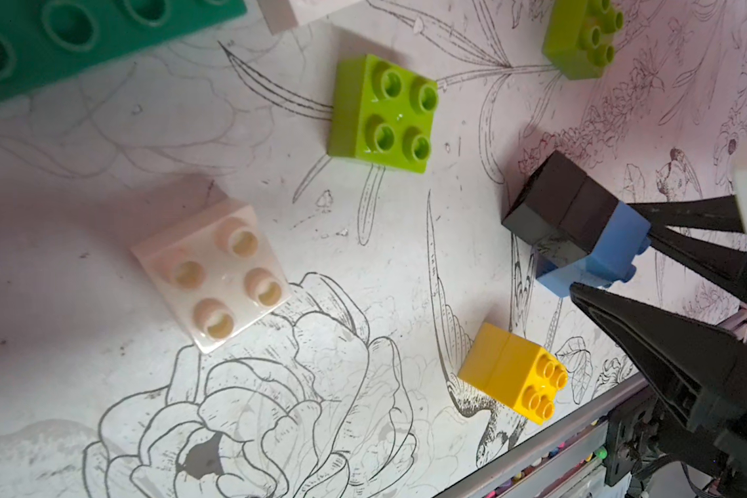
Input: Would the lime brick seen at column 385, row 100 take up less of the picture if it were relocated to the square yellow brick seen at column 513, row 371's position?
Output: Yes.
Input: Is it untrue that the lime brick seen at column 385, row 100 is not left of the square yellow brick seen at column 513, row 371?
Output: Yes.
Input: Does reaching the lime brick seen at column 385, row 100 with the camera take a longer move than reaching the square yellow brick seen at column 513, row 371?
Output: No.
